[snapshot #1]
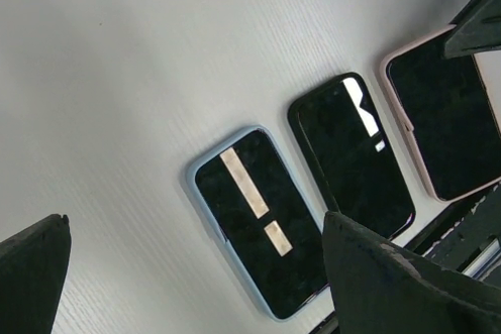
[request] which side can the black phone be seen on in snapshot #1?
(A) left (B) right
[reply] B
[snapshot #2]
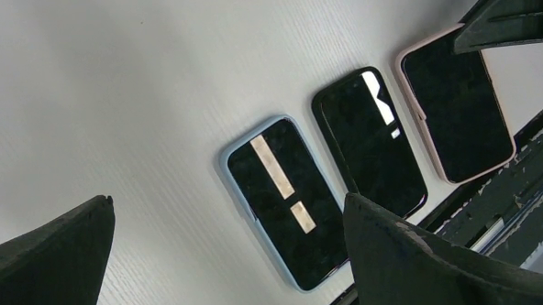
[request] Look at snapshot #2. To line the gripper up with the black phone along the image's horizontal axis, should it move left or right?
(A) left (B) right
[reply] B
